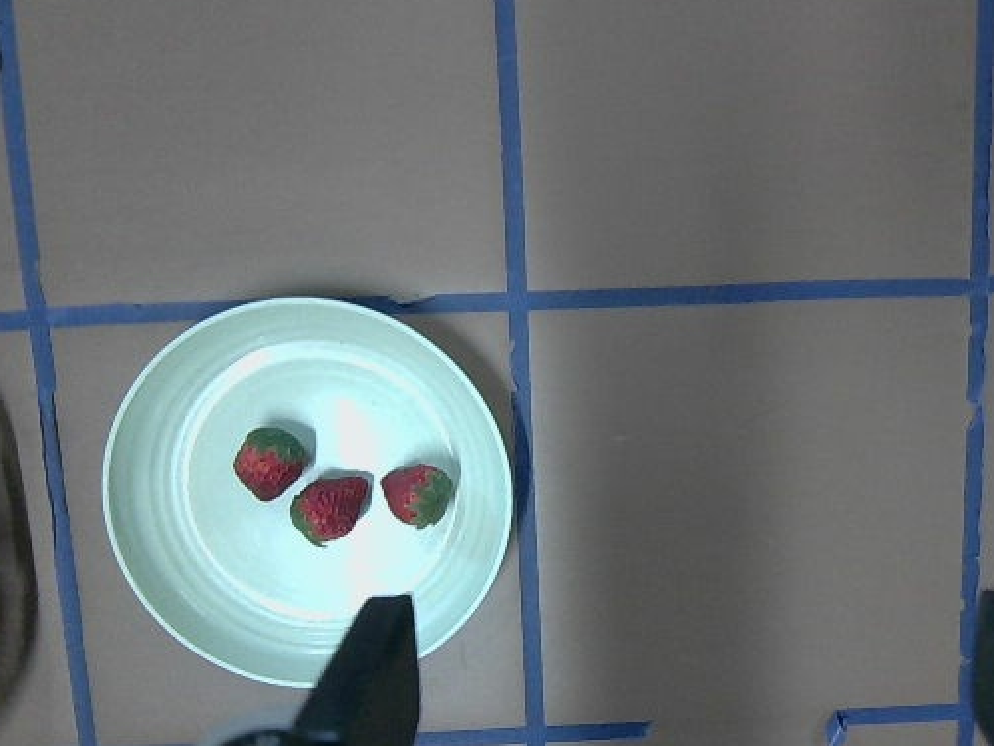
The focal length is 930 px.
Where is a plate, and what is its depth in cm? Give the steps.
Position in the image: (211, 579)
Edges: (112, 541), (499, 436)
Apparent size = sqrt((499 - 112)**2 + (541 - 436)**2) = 401 px
Physical size ~ 19.6 cm
Depth = focal length * physical size / apparent size = 930 * 19.6 / 401 = 45.5 cm
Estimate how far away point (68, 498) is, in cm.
47.4
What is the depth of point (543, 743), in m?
0.50
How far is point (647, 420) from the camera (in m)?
0.48
